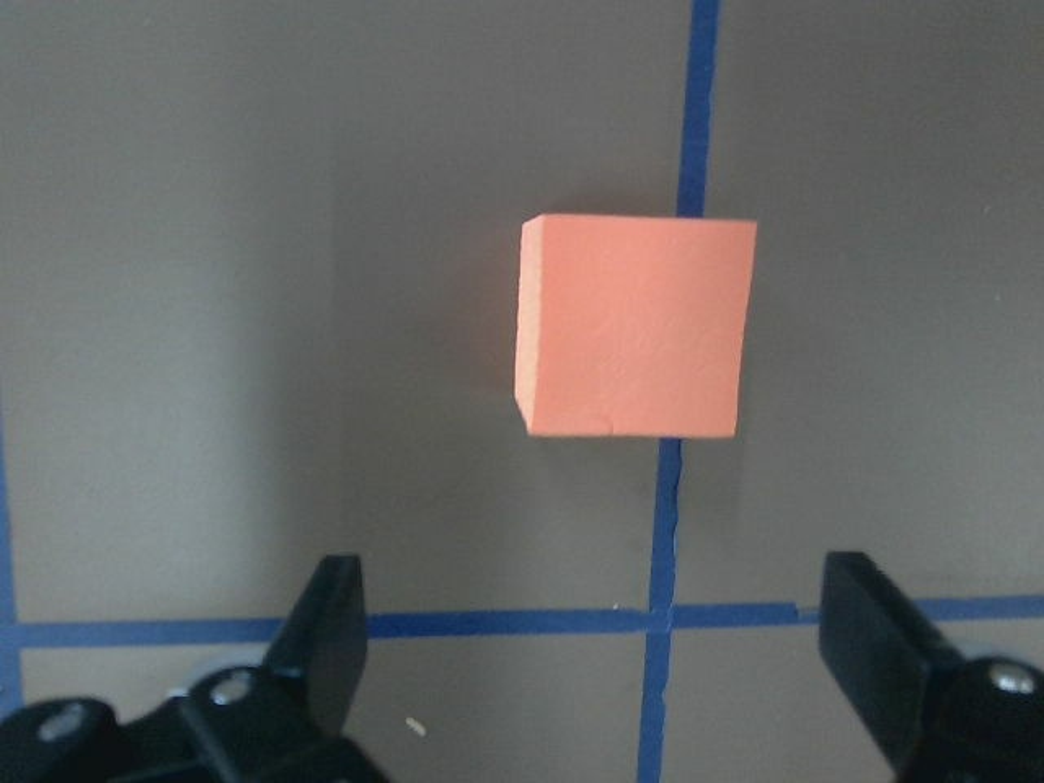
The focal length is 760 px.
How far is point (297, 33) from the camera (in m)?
0.249
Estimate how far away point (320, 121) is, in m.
0.254
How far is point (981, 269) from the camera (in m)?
0.284
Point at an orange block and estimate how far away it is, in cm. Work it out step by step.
Pixel: (632, 302)
Edges: (631, 434), (638, 217)
Apparent size = sqrt((638 - 631)^2 + (434 - 217)^2) = 217 px
True size ≈ 6.1 cm
Depth = focal length * true size / apparent size = 760 * 6.1 / 217 = 21.4 cm
